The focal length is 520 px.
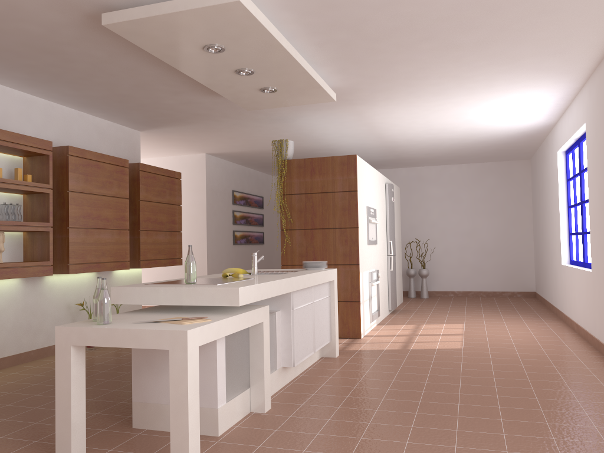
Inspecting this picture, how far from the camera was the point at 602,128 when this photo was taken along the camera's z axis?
441 cm

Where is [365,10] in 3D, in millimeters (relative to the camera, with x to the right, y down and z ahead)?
(405, -1370, 3314)

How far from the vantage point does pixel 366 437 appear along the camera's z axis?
2753 millimetres

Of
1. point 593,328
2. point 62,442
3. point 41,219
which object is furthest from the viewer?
point 593,328

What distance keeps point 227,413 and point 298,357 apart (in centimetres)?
99

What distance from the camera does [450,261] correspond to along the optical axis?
9.91 meters

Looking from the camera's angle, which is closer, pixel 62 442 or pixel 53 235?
pixel 62 442

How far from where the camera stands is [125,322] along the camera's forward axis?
2645 mm

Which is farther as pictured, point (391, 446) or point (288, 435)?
point (288, 435)

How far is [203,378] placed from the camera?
2.85m

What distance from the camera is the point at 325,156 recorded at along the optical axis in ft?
28.5

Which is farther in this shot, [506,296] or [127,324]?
[506,296]

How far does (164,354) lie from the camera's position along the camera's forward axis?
9.59 ft

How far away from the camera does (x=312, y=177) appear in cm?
585

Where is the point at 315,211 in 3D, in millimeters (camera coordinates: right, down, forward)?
(155, -168, 5832)

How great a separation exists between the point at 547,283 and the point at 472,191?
2.50m

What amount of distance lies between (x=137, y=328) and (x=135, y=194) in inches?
148

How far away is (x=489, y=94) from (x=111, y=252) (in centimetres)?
418

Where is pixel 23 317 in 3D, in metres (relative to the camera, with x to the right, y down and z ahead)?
(-2.54, 0.83, 4.79)

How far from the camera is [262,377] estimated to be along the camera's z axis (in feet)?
10.5

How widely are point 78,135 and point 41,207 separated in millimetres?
1175

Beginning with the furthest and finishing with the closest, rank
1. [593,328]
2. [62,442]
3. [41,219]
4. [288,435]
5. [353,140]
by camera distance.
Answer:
[353,140] → [593,328] → [41,219] → [288,435] → [62,442]

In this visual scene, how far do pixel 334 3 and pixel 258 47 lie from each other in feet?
2.00
